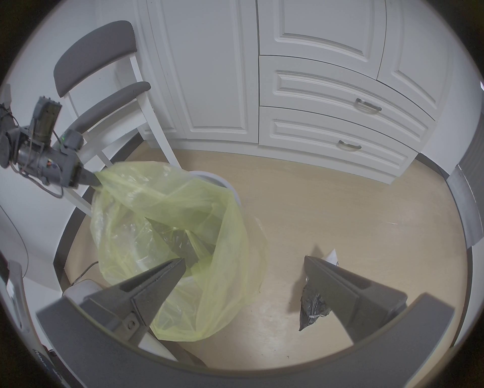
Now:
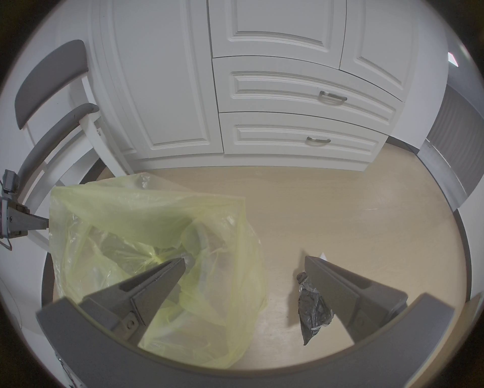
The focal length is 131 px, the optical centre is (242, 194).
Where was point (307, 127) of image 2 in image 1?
[340, 131]
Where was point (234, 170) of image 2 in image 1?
[265, 161]
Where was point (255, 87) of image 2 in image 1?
[296, 87]
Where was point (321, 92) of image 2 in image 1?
[358, 100]
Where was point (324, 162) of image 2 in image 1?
[352, 168]
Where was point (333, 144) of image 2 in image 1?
[363, 151]
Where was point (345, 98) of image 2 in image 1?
[380, 109]
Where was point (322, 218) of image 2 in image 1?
[341, 220]
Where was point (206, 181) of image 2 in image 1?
[238, 167]
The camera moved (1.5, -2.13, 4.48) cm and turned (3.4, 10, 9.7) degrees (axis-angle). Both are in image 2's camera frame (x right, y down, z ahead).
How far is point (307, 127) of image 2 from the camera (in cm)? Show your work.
In image 1: (340, 131)
Lens distortion: too large to triangulate
Estimated depth ≈ 44.0 cm
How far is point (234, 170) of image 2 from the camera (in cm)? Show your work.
In image 1: (265, 161)
Lens distortion: small
Corrected for the turn = (265, 161) rotated by (-3.4, -10, -9.7) degrees = (237, 168)
Disparity in x = 237 - 234 = 3 px, too small to triangulate
Estimated depth ≈ 61.3 cm
